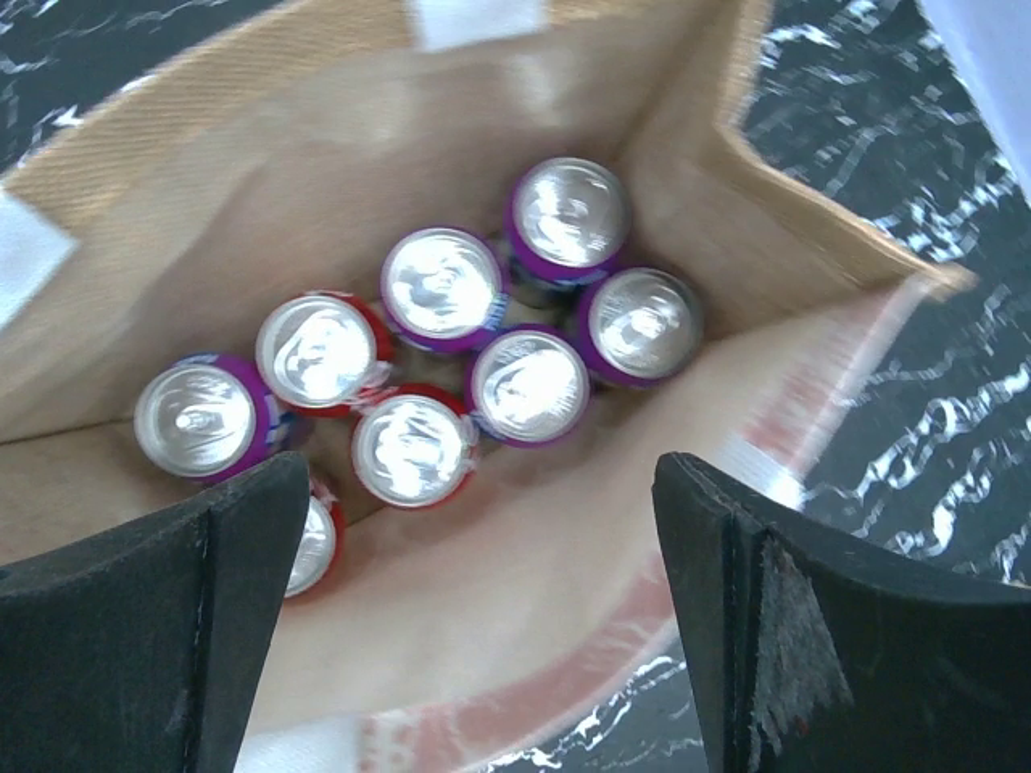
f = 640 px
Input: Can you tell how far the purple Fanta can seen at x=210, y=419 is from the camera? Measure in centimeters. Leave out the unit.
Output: 30
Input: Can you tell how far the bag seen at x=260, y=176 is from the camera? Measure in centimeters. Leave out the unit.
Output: 23
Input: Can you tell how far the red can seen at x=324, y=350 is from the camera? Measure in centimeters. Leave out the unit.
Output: 31
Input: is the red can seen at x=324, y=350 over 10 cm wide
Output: no
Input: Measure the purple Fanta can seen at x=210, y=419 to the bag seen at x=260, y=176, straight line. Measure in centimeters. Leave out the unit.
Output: 13
